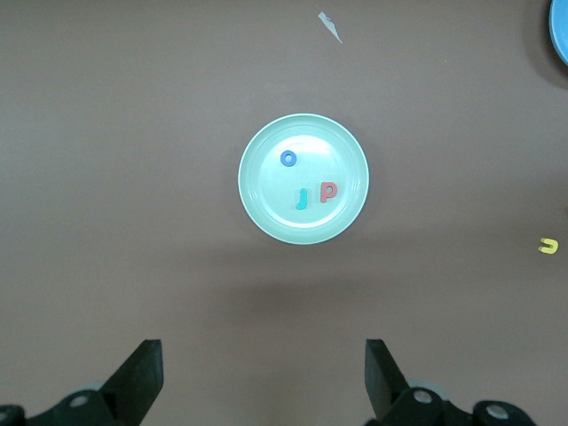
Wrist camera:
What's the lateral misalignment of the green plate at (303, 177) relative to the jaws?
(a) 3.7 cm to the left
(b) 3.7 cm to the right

b

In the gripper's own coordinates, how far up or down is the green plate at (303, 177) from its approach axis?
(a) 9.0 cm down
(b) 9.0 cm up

b

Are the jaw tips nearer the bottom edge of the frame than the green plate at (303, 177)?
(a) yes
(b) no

a

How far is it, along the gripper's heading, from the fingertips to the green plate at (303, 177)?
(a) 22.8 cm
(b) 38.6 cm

b

